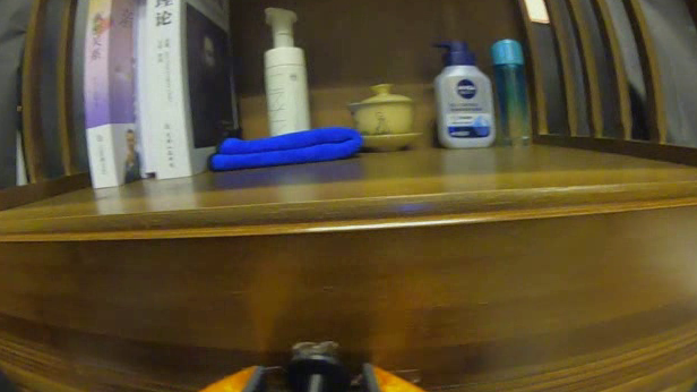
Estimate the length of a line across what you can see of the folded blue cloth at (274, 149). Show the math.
Physical size ~ 13.4 cm
Edges: (213, 155), (363, 141)
Size in pixels = sqrt((363 - 213)**2 + (155 - 141)**2) = 151 px
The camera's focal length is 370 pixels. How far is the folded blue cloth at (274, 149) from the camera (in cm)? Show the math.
Depth = focal length * physical size / size in pixels = 370 * 13.4 / 151 = 32.8 cm
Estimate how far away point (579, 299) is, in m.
0.127
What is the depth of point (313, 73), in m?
0.441
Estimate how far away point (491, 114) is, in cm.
35.7
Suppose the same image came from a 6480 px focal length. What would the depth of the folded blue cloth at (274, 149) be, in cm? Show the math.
Depth = focal length * physical size / size in pixels = 6480 * 13.4 / 151 = 575.0 cm
